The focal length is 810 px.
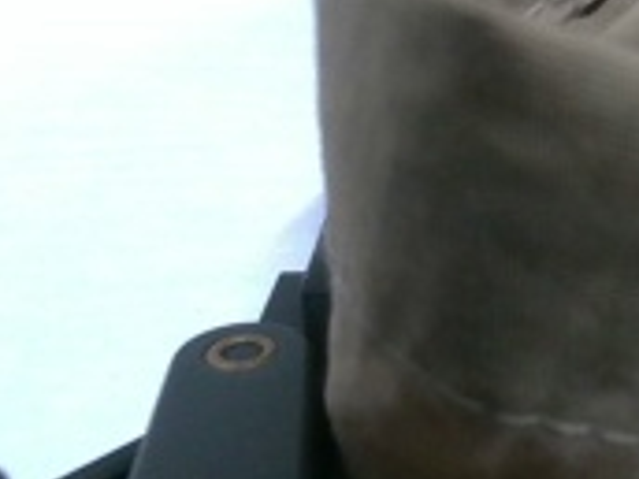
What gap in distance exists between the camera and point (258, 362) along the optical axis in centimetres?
8.3

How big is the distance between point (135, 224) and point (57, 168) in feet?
0.057

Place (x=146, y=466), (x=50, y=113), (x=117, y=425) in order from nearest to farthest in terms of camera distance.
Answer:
(x=146, y=466) → (x=117, y=425) → (x=50, y=113)

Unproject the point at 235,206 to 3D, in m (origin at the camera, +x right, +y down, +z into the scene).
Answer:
(-0.015, -0.006, 0.159)

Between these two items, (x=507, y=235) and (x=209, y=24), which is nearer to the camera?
(x=507, y=235)

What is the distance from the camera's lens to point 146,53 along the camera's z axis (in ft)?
0.559

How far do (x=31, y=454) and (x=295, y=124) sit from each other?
77 mm

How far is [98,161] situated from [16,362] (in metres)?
0.040

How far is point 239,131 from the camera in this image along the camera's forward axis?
16.6 centimetres

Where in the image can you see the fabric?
(562, 324)

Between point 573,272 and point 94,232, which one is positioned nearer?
point 573,272

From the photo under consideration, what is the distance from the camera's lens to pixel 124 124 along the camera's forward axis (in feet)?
0.538

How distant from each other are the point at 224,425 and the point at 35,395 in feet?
0.265

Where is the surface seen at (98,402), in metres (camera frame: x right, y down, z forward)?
(-0.037, 0.028, 0.143)

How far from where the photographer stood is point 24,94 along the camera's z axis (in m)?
0.165

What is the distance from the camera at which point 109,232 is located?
0.510ft

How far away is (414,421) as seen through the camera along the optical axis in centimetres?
6.6

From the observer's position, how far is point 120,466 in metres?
0.082
